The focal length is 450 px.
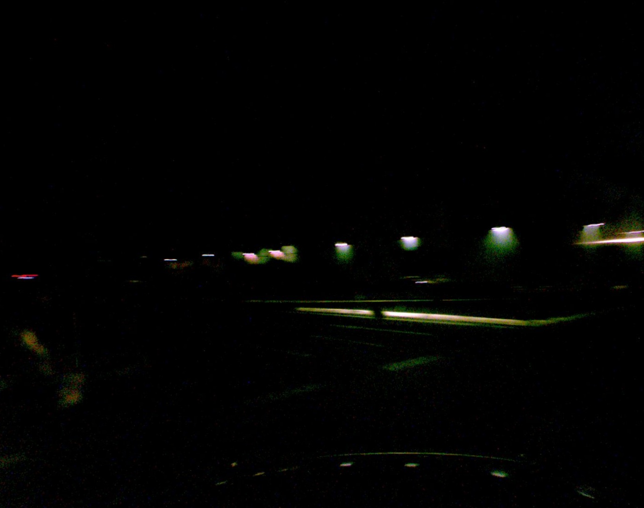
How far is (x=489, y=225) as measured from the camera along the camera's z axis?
43.6 metres

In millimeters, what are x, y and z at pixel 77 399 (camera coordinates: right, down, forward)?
(-3549, 2212, 7366)

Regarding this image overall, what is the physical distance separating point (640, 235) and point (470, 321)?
58.5m

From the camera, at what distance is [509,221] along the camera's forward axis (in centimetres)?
4213

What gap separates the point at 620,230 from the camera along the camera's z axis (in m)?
49.2

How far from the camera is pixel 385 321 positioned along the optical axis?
14.9 m

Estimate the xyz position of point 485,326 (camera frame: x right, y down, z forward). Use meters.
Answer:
(4.98, 2.08, 12.39)

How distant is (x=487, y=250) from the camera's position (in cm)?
4393

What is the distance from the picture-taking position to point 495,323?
42.4 ft

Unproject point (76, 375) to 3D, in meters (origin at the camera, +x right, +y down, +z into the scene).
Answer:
(-4.22, 2.19, 8.74)

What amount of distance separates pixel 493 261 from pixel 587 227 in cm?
946

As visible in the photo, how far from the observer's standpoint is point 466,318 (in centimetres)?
1403

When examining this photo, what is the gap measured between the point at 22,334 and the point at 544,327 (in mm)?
18468

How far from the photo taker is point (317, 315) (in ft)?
60.5

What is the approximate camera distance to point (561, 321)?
1265 centimetres
